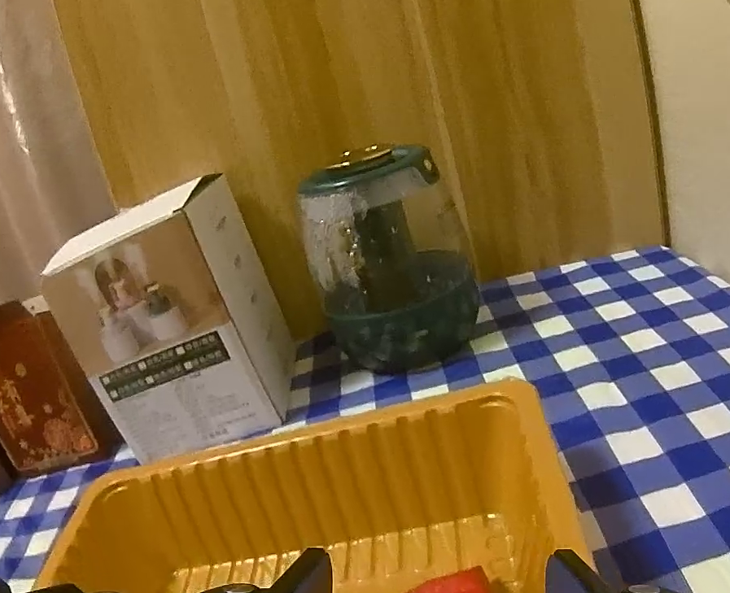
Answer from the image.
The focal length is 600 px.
Of the two, the surface at (x=63, y=566) and the surface at (x=254, y=122), which one is farther back?
=> the surface at (x=254, y=122)
What is the depth value of the surface at (x=635, y=257)?
=> 0.550 metres
Estimate the distance between the camera and the surface at (x=708, y=24).
=> 0.392 metres
